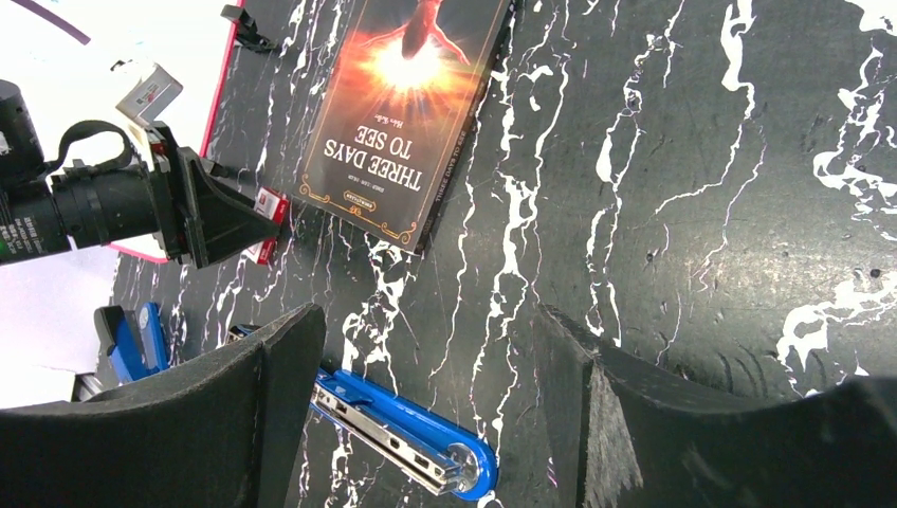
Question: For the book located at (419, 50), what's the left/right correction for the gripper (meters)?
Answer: Estimate: 0.011m to the left.

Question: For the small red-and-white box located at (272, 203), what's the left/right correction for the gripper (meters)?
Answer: Estimate: 0.160m to the left.

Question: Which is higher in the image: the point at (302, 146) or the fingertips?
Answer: The point at (302, 146) is higher in the image.

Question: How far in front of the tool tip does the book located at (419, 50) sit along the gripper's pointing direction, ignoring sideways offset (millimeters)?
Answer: Roughly 261mm.

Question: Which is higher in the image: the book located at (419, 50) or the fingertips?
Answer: In the image, the book located at (419, 50) appears higher than the fingertips.

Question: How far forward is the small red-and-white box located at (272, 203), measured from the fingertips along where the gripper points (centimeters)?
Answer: 24.4cm in the pointing direction.

